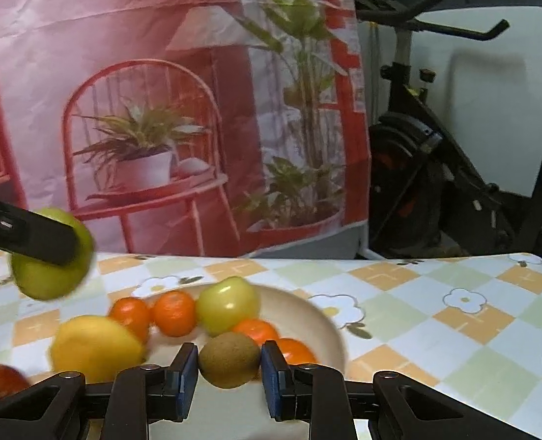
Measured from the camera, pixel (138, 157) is 880 millimeters away.
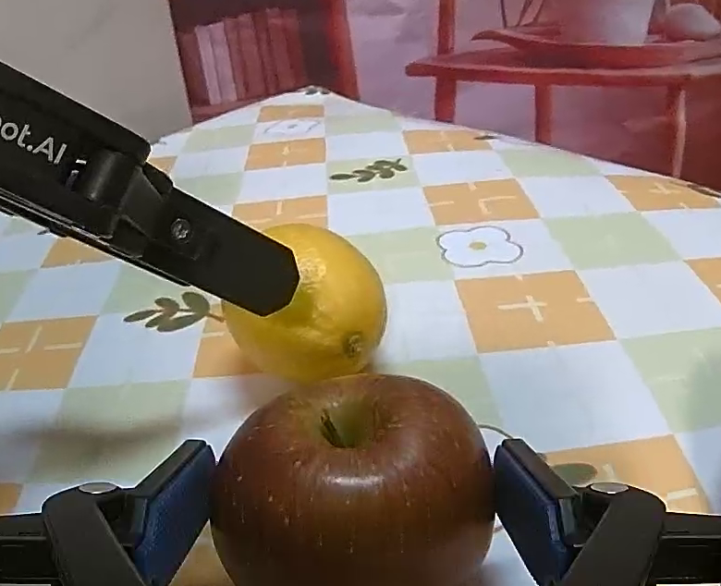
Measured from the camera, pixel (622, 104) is 828 millimeters away.
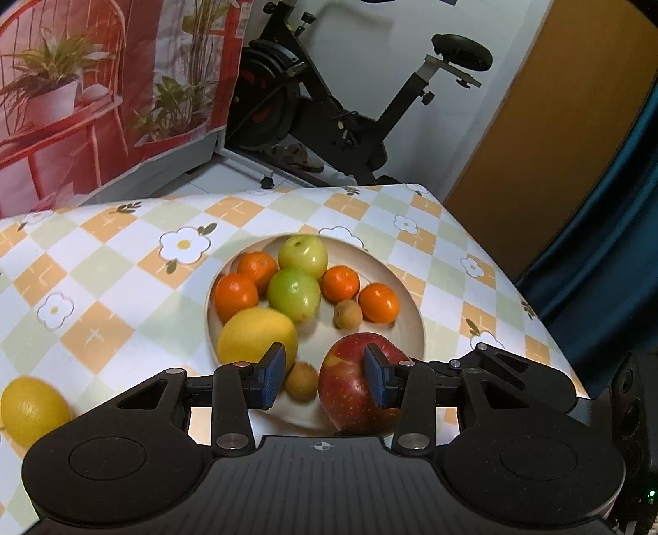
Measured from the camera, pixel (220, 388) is 85 millimeters away.
